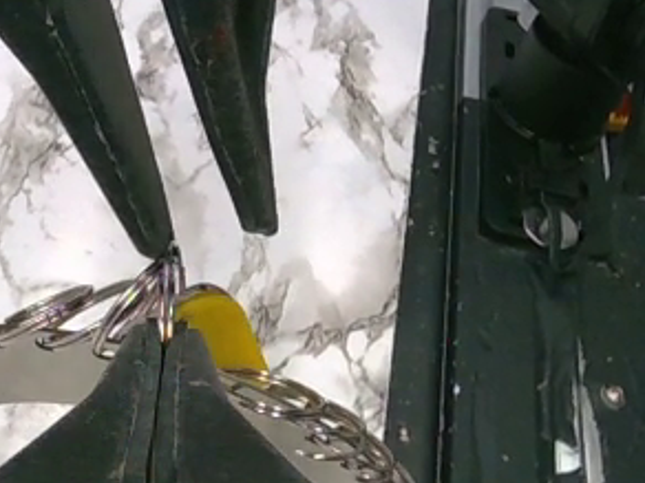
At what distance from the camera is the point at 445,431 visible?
400mm

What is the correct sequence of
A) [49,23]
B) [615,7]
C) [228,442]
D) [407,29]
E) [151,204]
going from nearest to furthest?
[228,442] → [49,23] → [151,204] → [615,7] → [407,29]

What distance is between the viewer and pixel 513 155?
50.9 cm

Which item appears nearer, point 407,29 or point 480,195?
point 480,195

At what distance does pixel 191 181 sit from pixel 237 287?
0.069 meters

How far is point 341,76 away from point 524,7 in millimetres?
156

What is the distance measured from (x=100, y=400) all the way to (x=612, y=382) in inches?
14.49

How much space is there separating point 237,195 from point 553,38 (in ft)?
1.200

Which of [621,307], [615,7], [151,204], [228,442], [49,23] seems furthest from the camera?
[621,307]

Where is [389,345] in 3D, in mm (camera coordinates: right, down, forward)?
(30, 49, 416)

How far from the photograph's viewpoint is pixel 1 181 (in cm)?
41.8

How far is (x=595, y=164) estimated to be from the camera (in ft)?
1.709

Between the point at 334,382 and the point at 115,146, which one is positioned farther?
the point at 334,382

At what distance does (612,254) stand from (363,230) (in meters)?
0.137

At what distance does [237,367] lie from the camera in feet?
0.559

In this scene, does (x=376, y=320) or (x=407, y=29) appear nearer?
(x=376, y=320)

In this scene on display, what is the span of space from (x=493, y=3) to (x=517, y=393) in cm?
30.7

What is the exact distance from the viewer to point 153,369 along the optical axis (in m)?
0.121

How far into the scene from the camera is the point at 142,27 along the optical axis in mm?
515

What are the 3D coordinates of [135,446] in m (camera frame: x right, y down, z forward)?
(-0.020, 0.022, 0.091)

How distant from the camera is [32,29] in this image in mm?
130

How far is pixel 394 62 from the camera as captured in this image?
0.548 m

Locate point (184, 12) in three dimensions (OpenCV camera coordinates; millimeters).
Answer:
(-21, -35, 129)
